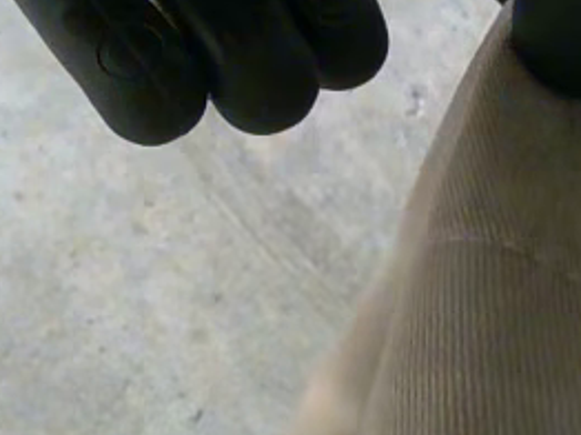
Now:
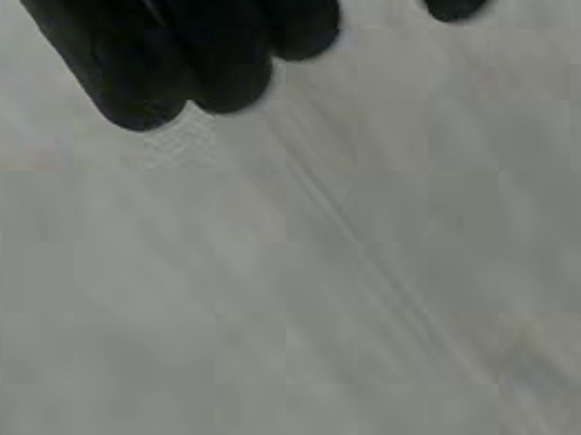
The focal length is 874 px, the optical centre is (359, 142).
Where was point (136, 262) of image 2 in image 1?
out of view
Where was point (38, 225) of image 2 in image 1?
out of view
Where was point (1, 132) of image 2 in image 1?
out of view
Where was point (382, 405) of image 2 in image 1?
out of view
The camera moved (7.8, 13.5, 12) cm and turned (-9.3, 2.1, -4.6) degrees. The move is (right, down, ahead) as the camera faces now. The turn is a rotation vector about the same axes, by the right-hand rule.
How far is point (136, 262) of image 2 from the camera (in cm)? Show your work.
In image 1: out of view, so can't triangulate
Depth ≈ 56.2 cm
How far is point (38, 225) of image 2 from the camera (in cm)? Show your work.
In image 1: out of view, so can't triangulate
Depth ≈ 54.9 cm
